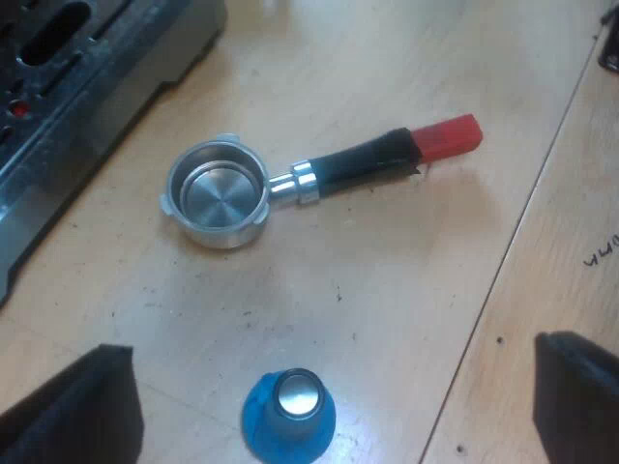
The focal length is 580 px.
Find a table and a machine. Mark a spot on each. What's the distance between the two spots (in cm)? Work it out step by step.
Table: pixel (387, 309), depth ≈ 35.9 cm
Machine: pixel (77, 87), depth ≈ 33.6 cm
Offset in the image plane ≈ 22.1 cm
Depth offset = 35.9 − 33.6 = 2.3 cm
Straight-line distance = √(offset in the image plane² + depth offset²) = √(22.1² + 2.3²) = 22.2 cm
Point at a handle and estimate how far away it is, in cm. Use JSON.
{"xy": [353, 164], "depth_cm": 37.2}
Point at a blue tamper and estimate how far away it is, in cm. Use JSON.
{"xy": [288, 416], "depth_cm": 26.1}
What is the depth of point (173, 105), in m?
0.41
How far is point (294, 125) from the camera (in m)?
0.41
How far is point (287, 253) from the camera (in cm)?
36.8
